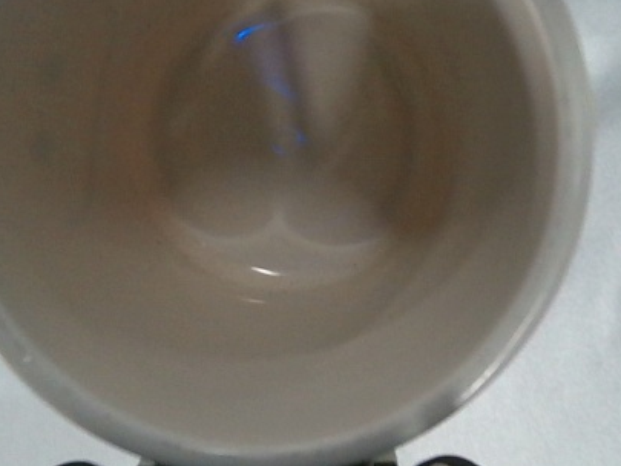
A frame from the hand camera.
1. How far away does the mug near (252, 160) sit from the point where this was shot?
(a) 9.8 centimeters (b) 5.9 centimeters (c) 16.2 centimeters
c
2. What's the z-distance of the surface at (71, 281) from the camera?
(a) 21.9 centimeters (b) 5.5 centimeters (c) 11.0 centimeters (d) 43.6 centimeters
c
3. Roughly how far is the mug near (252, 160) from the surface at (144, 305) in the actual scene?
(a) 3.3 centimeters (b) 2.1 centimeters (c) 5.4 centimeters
c
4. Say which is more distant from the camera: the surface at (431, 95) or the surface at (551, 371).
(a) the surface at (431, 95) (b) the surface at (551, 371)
b
